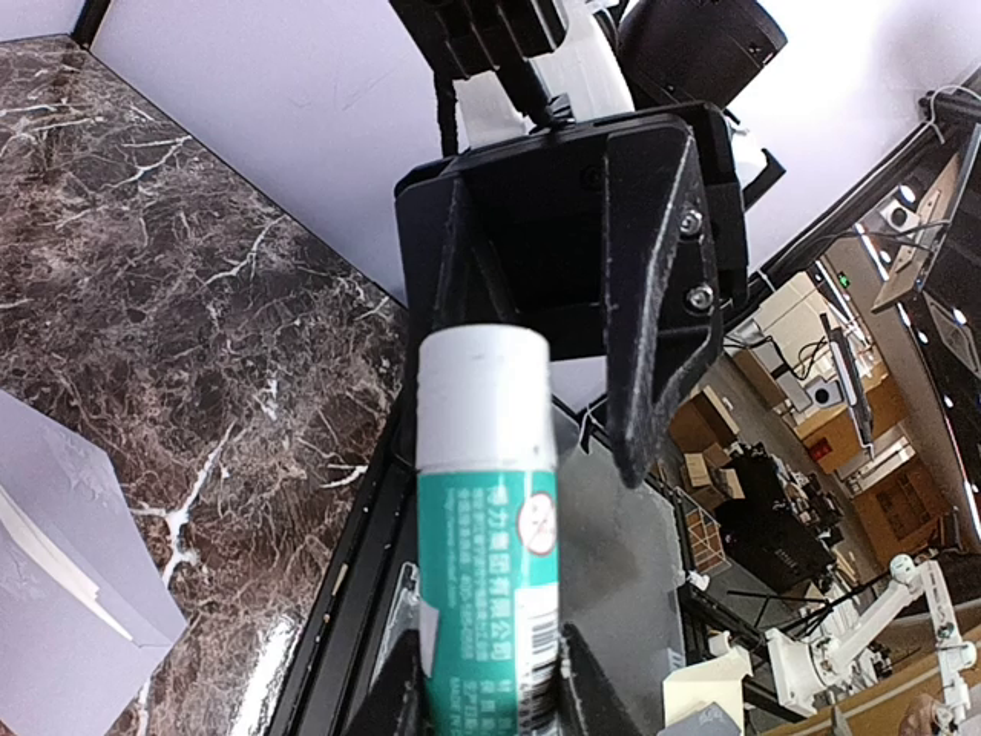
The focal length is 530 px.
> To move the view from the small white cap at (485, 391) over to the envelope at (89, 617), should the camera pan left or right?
Left.
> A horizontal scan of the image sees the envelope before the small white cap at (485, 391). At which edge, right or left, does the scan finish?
Right.
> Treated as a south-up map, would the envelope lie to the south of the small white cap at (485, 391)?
No.
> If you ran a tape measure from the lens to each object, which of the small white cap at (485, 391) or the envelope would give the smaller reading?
The small white cap.
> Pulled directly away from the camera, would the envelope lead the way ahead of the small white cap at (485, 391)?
Yes.
